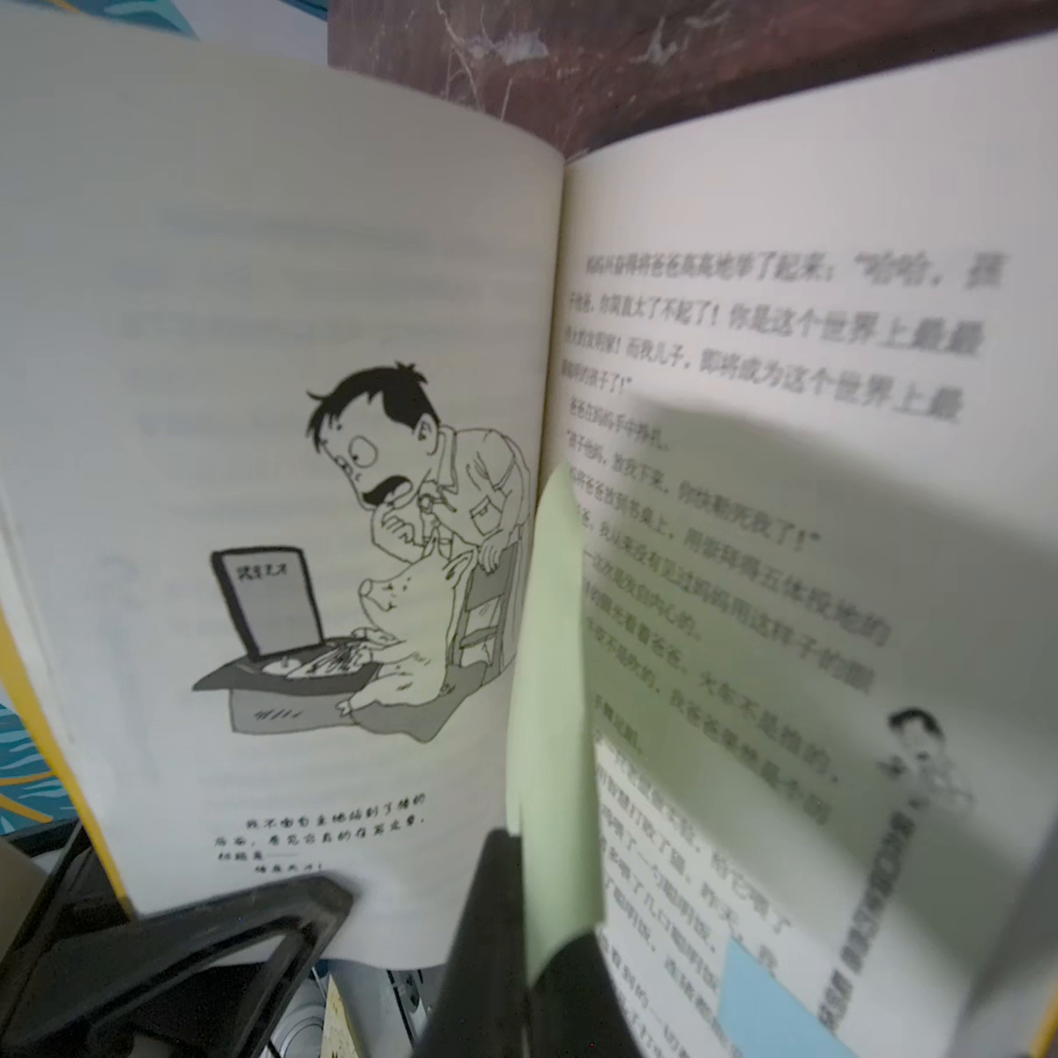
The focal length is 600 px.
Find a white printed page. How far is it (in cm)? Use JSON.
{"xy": [231, 284], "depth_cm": 9.8}
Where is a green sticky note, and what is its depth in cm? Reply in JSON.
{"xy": [561, 865], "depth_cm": 7.7}
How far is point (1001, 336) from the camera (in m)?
0.067
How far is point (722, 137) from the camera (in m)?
0.098
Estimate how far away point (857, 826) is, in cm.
9.3
